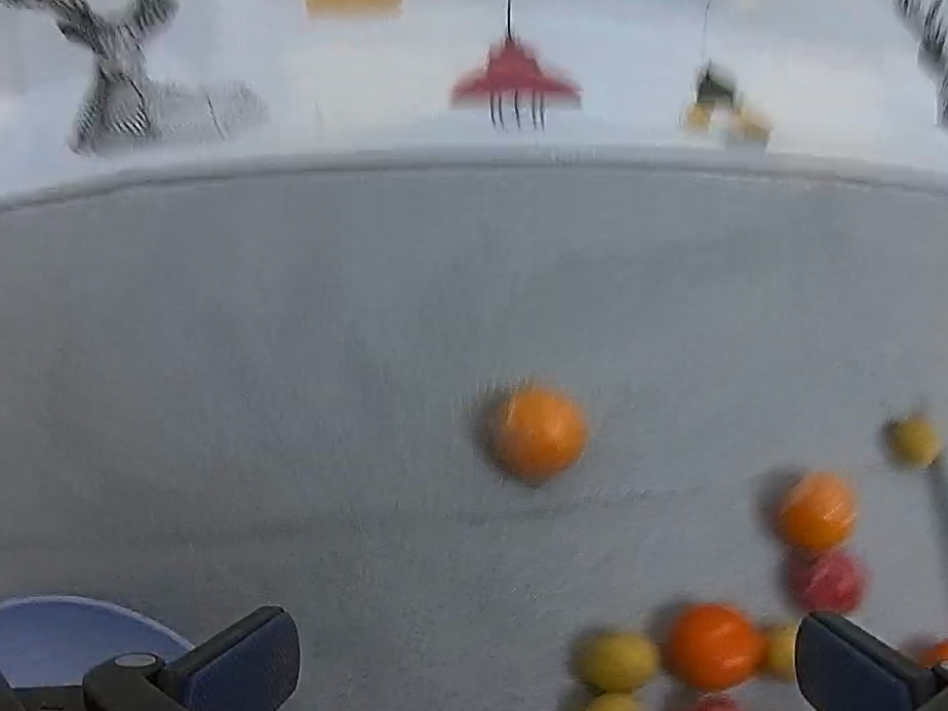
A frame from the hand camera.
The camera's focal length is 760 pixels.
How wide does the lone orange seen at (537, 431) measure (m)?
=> Somewhere near 0.039 meters.
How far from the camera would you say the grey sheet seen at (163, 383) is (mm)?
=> Roughly 313 millimeters.
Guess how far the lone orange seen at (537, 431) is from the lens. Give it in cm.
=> The lone orange seen at (537, 431) sits about 31.0 centimeters away.
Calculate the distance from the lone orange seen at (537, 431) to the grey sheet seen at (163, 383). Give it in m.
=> Somewhere around 0.171 meters.
